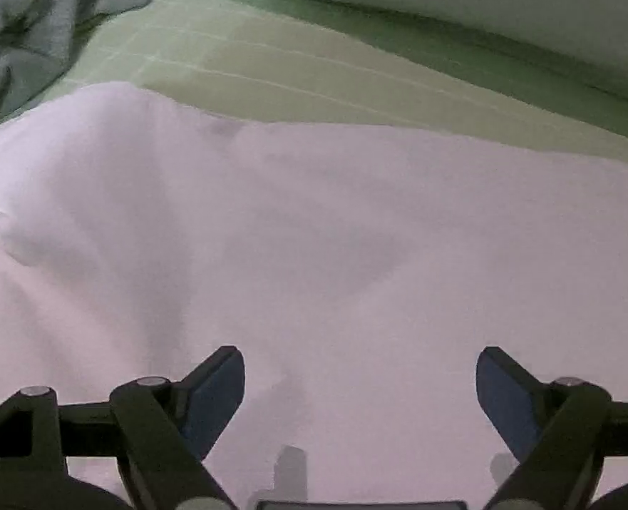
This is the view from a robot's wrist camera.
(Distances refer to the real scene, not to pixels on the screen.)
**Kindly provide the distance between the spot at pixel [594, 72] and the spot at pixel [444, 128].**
About 5.7 inches.

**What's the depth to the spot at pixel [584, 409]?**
About 3.3 inches.

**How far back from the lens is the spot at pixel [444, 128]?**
About 14.1 inches.

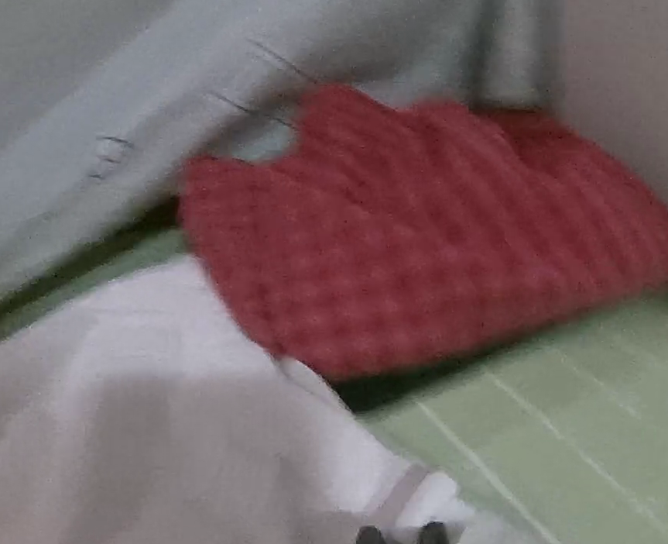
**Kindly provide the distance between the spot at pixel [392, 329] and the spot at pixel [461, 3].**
About 10.1 inches.

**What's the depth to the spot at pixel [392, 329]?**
About 9.6 inches.

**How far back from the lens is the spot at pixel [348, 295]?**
About 9.9 inches.

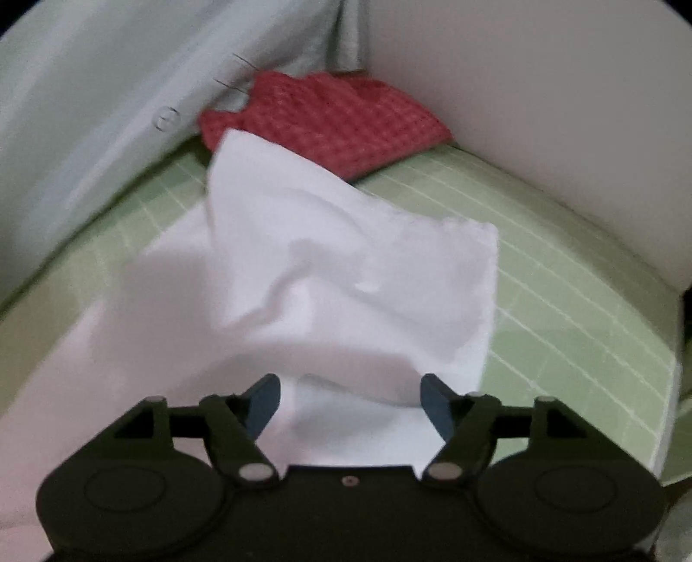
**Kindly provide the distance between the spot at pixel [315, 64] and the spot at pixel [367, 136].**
About 7.2 inches.

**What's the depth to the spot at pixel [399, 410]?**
About 7.3 inches.

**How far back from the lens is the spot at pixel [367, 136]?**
About 11.9 inches.

